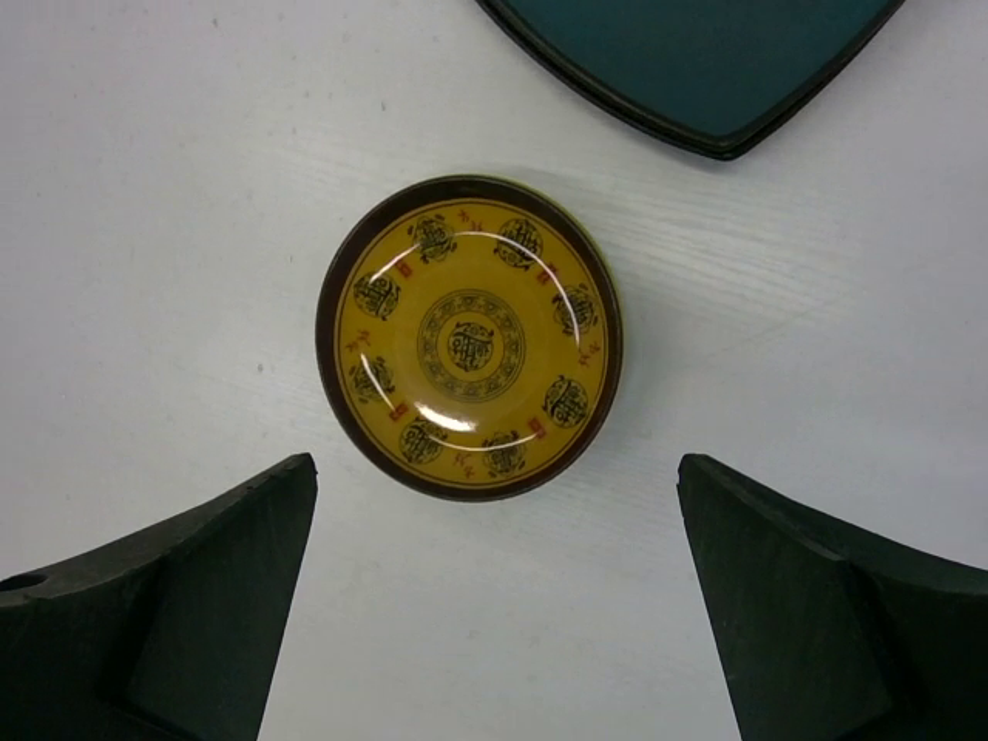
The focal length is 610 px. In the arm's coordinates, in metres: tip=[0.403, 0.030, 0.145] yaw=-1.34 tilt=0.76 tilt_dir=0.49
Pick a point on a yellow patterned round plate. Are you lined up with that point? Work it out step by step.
Yellow patterned round plate: at (466, 338)
Going straight down, the gripper lands at: (564, 395)
Error right in the image ≈ -0.046 m
Error up in the image ≈ 0.024 m
Image right, in the arm's axes = (cos(yaw), sin(yaw)) = (cos(-1.34), sin(-1.34)) = (0.229, -0.973)
Image up, in the arm's axes = (-sin(yaw), cos(yaw)) = (0.973, 0.229)
Move = error right × image right + error up × image up = -0.046 × (0.229, -0.973) + 0.024 × (0.973, 0.229) = (0.013, 0.050) m
Goal = tip + move = (0.403, 0.030) + (0.013, 0.050) = (0.416, 0.080) m
Distance to move = √(0.013² + 0.050²) = 0.052 m
Lined up (within 0.02 m)? 0.052 ≥ 0.02, so no
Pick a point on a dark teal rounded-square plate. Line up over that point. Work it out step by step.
Dark teal rounded-square plate: at (695, 64)
Going straight down, the gripper lands at: (564, 395)
Error right in the image ≈ 0.054 m
Error up in the image ≈ 0.137 m
Image right, in the arm's axes = (cos(yaw), sin(yaw)) = (cos(-1.34), sin(-1.34)) = (0.229, -0.973)
Image up, in the arm's axes = (-sin(yaw), cos(yaw)) = (0.973, 0.229)
Move = error right × image right + error up × image up = 0.054 × (0.229, -0.973) + 0.137 × (0.973, 0.229) = (0.146, -0.021) m
Goal = tip + move = (0.403, 0.030) + (0.146, -0.021) = (0.549, 0.009) m
Distance to move = √(0.146² + (-0.021)²) = 0.148 m
Lined up before moving (within 0.02 m)? 0.148 ≥ 0.02, so no
